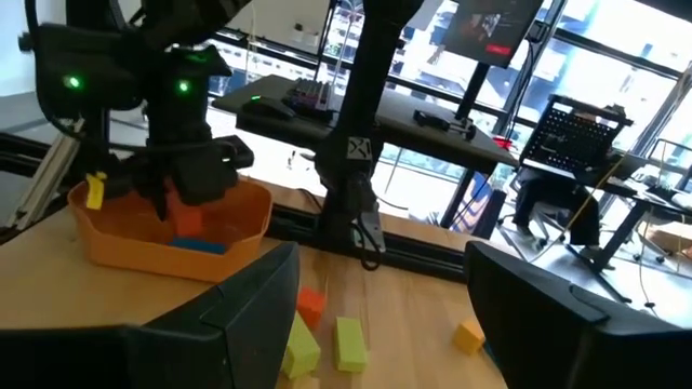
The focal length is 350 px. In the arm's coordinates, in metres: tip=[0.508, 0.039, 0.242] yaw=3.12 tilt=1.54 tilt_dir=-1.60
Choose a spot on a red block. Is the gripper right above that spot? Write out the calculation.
Red block: at (310, 300)
Spot straight below the gripper: below the picture
Offset right in the picture ≈ 0.004 m
Offset up in the picture ≈ 0.231 m
Picture right, in the arm's axes = (cos(yaw), sin(yaw)) = (cos(3.12), sin(3.12)) = (-1.000, 0.022)
Picture up, in the arm's axes = (-sin(yaw), cos(yaw)) = (-0.022, -1.000)
Move = offset right × picture right + offset up × picture up = 0.004 × (-1.000, 0.022) + 0.231 × (-0.022, -1.000) = (-0.009, -0.231) m
Target = tip + move = (0.508, 0.039) + (-0.009, -0.231) = (0.499, -0.192) m
Distance to move = √((-0.009)² + (-0.231)²) = 0.231 m
Lined up (within 0.02 m)? 0.231 ≥ 0.02, so no
